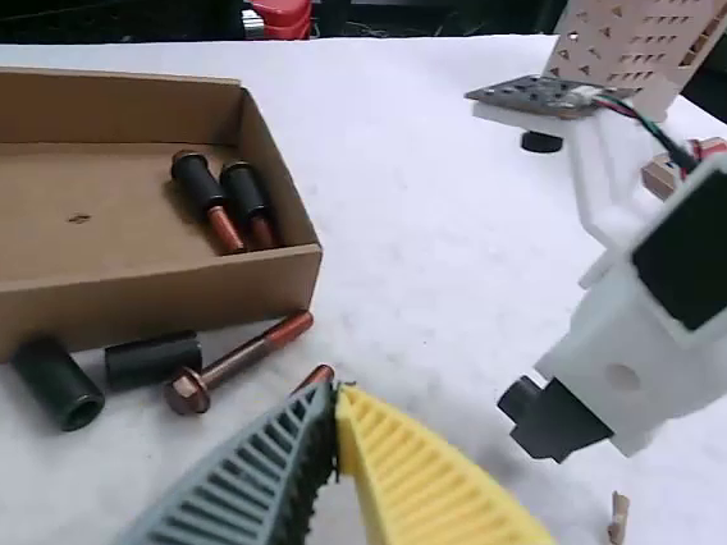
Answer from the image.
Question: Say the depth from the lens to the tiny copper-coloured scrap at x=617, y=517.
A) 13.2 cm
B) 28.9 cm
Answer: B)

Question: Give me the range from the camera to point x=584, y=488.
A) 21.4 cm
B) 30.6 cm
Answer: B)

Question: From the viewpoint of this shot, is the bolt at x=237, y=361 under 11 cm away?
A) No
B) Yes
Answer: A)

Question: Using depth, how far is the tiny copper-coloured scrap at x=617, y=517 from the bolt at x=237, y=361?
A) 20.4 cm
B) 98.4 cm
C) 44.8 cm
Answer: A)

